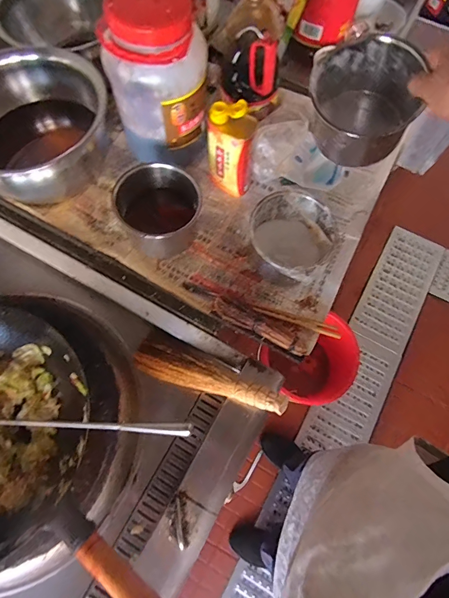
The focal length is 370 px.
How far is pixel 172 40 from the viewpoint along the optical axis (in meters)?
0.57

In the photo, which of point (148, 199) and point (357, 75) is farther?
point (148, 199)

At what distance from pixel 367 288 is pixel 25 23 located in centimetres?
146.4

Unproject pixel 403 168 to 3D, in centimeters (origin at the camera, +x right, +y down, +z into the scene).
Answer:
(74.9, -54.5, 154.8)

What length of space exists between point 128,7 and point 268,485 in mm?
1431

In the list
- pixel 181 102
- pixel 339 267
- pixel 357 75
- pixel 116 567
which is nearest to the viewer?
pixel 116 567

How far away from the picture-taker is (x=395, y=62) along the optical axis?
0.54 m

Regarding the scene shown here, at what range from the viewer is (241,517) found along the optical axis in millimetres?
1339

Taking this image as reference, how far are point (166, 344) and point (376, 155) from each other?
49.6 cm

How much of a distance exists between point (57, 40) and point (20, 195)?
449mm

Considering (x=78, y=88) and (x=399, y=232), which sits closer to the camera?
(x=78, y=88)

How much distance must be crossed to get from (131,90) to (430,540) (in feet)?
2.28

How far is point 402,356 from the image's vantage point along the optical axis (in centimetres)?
154.4

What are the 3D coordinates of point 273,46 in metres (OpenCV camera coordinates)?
(0.082, -0.423, 0.620)

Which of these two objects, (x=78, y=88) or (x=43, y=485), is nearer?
(x=43, y=485)

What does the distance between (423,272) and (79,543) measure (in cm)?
170.3

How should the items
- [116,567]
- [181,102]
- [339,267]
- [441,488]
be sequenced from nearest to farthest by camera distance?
[441,488] → [116,567] → [181,102] → [339,267]

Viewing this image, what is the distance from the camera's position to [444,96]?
446 mm

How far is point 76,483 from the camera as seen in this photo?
600 mm

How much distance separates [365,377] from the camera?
4.994 feet

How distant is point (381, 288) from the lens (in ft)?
5.38

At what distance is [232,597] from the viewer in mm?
1270

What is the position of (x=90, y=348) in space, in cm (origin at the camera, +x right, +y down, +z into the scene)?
(-24.8, 9.2, 68.3)
